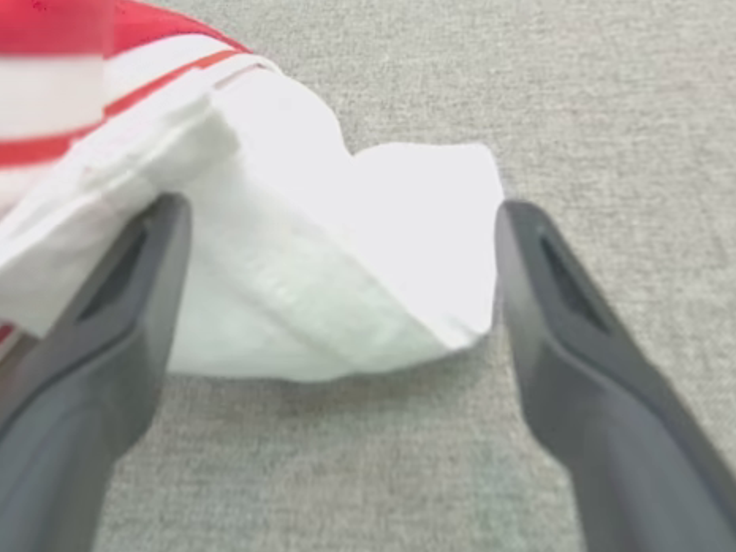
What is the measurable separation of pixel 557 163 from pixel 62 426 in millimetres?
144

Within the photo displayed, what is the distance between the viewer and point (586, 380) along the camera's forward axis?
0.08 metres

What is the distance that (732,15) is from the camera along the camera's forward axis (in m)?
0.22

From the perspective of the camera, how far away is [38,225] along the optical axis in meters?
0.10

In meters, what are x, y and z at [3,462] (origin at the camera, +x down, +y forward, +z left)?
(0.016, 0.070, 0.032)

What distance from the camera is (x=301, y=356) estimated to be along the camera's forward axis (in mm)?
138

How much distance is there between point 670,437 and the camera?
7.3 cm

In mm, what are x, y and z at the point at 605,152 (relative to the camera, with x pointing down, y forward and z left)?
(-31, 190, -59)

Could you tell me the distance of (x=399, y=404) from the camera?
15.3cm

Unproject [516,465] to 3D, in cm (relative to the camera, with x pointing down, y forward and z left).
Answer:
(3.3, 14.3, -2.6)

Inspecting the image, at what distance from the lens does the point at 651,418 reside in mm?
75

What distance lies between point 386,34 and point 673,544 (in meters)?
0.20

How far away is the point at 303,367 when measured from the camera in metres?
0.14

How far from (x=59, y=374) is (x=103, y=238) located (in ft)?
0.09

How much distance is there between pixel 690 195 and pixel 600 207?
0.02 meters

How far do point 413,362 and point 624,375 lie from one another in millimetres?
71

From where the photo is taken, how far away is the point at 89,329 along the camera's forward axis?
0.271 feet
